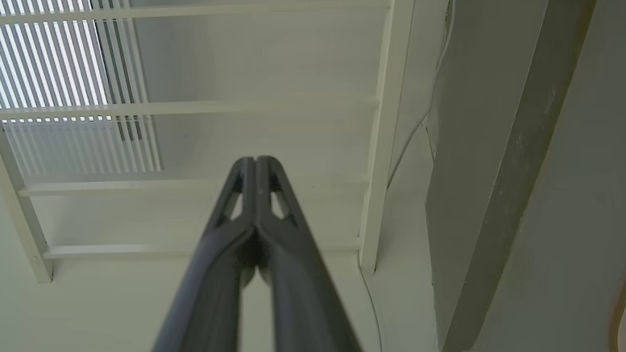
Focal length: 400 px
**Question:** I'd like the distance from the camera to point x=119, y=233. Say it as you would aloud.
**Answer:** Thirty-nine inches.

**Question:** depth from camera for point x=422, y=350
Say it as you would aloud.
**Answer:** Forty-two inches.

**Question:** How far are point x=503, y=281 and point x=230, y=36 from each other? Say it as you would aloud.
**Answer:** Thirty-two inches.

